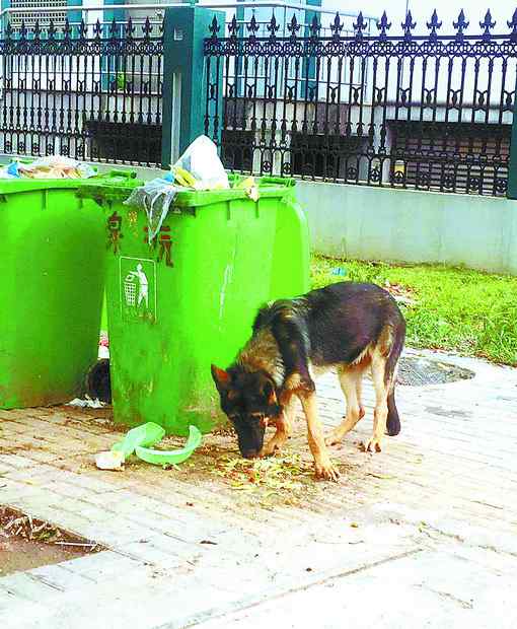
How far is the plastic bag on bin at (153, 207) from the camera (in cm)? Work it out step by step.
Edges: (133, 189), (159, 232)
Physical size ≈ 26.4 cm
Size in pixels = √((159 − 133)² + (232 − 189)²) = 50 px
Focal length ≈ 1060 px
Distance = focal length × physical size / size in pixels = 1060 × 26.4 / 50 = 559.7 cm
